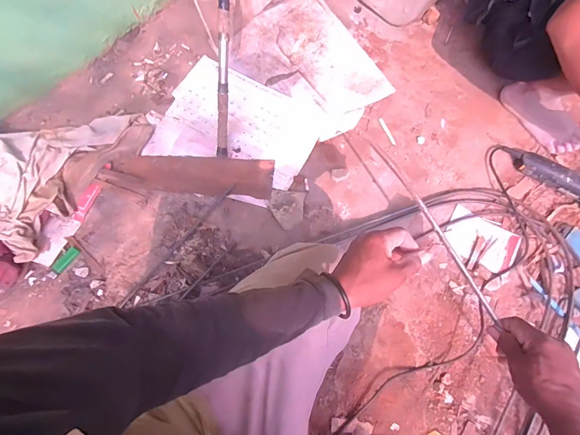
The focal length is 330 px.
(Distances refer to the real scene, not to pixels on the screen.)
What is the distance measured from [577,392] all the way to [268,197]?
0.640 meters

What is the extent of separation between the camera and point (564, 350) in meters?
0.371

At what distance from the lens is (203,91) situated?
2.996ft

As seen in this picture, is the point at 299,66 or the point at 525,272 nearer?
the point at 525,272

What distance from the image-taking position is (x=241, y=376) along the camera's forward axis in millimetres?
412

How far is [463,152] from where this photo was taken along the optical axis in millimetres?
859

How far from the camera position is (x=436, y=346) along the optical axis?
72.8 cm

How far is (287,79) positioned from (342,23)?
260 millimetres

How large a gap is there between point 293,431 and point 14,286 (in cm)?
72.6

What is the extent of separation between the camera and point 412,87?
36.12 inches

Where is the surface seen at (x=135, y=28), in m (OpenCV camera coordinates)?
(-0.435, -0.532, 0.946)

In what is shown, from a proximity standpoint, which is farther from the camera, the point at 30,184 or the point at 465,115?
the point at 465,115

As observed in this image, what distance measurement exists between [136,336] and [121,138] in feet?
2.244

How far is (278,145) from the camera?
0.871 metres

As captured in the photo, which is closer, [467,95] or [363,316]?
[363,316]

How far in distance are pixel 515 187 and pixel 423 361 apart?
49.9 centimetres

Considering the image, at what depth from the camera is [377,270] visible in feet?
1.209

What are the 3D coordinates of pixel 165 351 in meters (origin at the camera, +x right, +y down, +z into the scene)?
(-0.116, 0.125, 0.315)

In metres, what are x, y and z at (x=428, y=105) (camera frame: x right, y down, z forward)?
(0.377, -0.303, 0.900)

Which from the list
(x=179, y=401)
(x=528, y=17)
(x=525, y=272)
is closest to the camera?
(x=179, y=401)

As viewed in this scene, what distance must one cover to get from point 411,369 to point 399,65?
2.588ft

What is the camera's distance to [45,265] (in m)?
0.761

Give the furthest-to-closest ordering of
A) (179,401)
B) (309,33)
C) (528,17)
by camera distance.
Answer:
(309,33), (528,17), (179,401)
